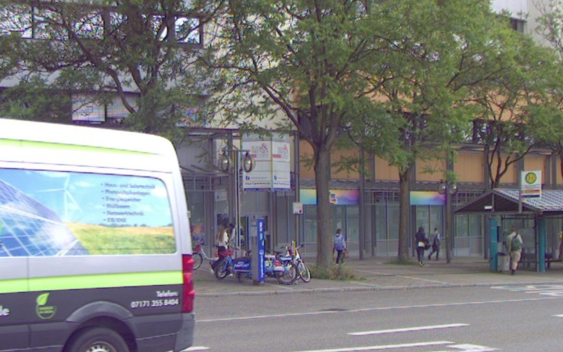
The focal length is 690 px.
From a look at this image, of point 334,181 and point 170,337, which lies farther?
point 334,181

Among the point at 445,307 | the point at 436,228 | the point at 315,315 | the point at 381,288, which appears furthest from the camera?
the point at 436,228

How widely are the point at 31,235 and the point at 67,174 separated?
0.69 meters

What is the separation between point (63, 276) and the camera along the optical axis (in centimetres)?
604

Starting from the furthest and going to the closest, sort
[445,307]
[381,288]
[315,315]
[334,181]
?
1. [334,181]
2. [381,288]
3. [445,307]
4. [315,315]

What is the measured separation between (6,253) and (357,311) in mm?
9834

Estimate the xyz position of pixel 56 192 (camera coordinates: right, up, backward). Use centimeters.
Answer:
(-207, -14, -614)

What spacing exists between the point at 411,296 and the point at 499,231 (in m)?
16.8

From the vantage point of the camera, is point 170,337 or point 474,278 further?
point 474,278

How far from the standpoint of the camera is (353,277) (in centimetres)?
2217

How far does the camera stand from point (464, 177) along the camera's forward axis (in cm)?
4509

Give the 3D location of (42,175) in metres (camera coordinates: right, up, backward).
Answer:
(-2.18, 0.02, -6.07)

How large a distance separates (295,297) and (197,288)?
10070mm

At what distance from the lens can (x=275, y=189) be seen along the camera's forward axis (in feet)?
114

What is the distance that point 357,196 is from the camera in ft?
117

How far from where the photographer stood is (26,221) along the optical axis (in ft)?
19.4

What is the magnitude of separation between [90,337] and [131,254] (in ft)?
2.94

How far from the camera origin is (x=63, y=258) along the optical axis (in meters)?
6.04

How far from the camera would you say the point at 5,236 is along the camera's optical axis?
572cm

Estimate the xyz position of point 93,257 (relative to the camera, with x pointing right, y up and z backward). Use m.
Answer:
(-1.76, -0.73, -6.31)

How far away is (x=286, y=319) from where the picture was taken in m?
12.7

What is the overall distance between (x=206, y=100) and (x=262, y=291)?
12.0 m

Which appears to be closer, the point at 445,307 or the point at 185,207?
the point at 185,207
